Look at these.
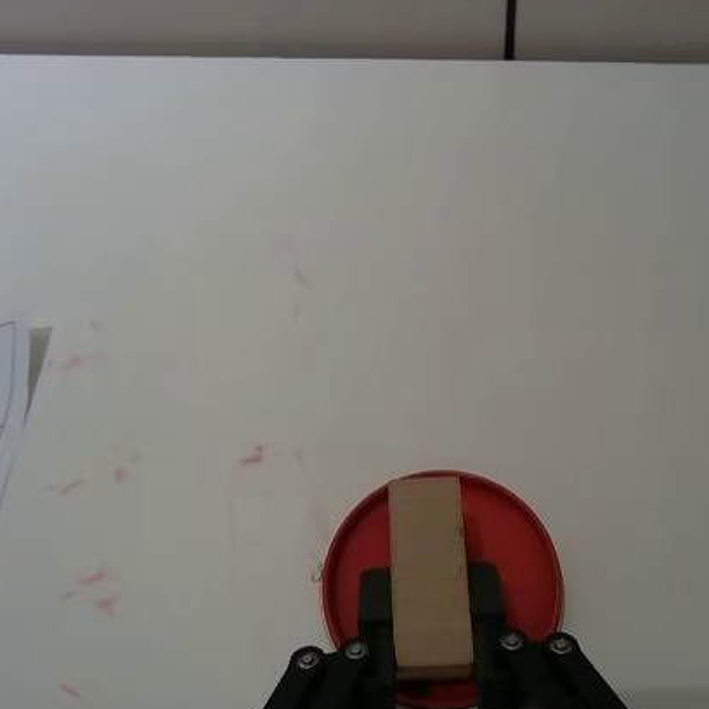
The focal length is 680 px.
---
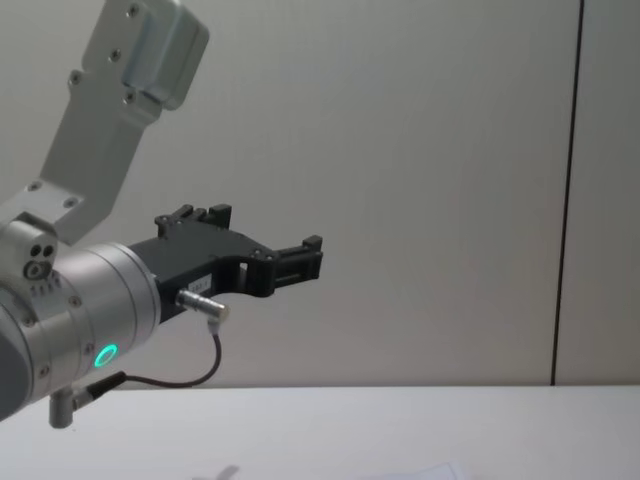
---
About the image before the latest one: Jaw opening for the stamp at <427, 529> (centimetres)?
1.8

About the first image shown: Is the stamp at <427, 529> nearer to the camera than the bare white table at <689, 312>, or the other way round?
stamp

